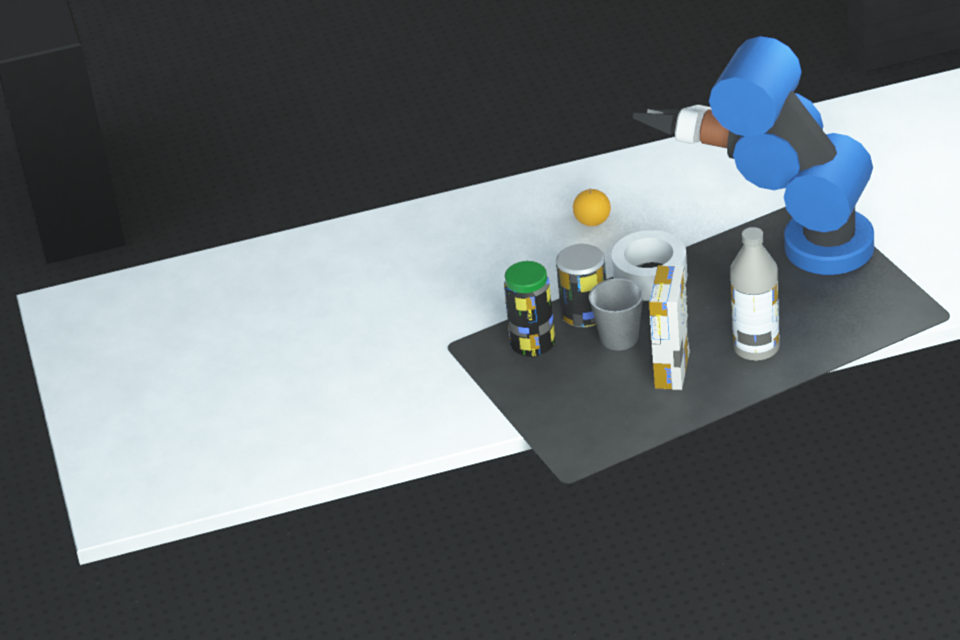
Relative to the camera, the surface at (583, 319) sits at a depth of 13.4 feet.
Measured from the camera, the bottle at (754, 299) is 12.9 feet away.
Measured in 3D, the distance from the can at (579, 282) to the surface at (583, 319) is 0.2 feet.
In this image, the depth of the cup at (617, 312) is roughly 13.0 feet.
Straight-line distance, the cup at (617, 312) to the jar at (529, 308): 0.4 feet.
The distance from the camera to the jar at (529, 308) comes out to 13.1 feet.
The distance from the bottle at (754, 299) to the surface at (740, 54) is 1.3 feet.
